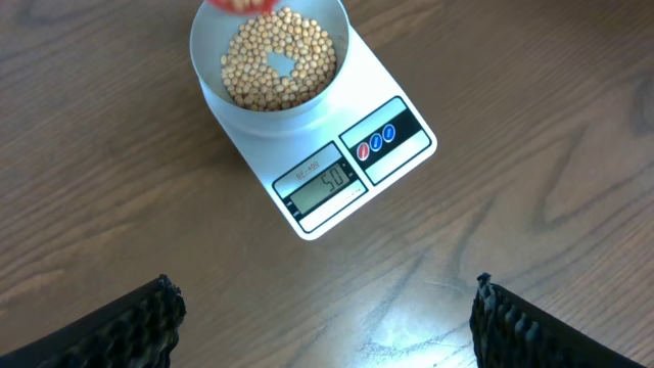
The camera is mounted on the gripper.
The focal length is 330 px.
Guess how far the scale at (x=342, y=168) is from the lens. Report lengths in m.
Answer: Roughly 0.296 metres from the viewpoint.
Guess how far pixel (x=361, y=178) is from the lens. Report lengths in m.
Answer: Roughly 0.296 metres from the viewpoint.
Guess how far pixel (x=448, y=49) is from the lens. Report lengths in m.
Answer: Roughly 0.331 metres from the viewpoint.
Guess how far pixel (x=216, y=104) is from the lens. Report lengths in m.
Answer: Roughly 0.255 metres from the viewpoint.
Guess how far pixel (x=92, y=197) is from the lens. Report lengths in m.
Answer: Roughly 0.312 metres from the viewpoint.
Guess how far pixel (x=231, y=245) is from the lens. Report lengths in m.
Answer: Roughly 0.304 metres from the viewpoint.
